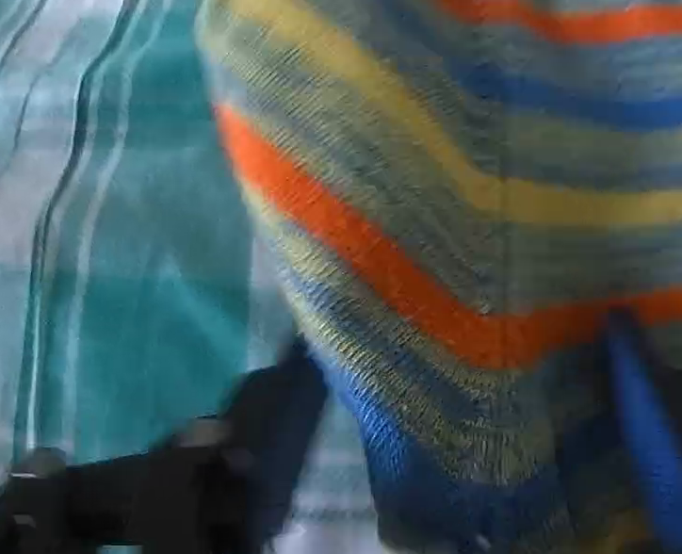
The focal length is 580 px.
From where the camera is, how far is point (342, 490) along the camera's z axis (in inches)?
7.73

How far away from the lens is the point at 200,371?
0.214 m

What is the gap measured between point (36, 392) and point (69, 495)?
0.153m

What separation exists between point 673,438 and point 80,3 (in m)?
0.361

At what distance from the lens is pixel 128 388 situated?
0.208 m

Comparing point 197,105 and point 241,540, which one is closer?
point 241,540

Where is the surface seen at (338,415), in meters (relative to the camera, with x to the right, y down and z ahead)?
(-0.002, 0.051, 0.209)

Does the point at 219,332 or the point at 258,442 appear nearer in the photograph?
the point at 258,442

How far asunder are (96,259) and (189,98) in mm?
92

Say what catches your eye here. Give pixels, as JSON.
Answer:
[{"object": "small striped knit garment", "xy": [625, 128]}]

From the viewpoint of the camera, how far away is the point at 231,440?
82 mm

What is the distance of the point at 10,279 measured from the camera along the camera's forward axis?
0.707 ft

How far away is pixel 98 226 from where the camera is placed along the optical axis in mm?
230

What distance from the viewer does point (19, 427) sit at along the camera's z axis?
19.7 cm

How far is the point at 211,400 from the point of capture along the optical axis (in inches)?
8.25

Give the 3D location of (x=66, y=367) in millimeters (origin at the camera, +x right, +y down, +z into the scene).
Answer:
(-108, 39, 207)

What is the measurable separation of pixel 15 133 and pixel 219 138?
0.109m

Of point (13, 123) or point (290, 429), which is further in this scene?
point (13, 123)
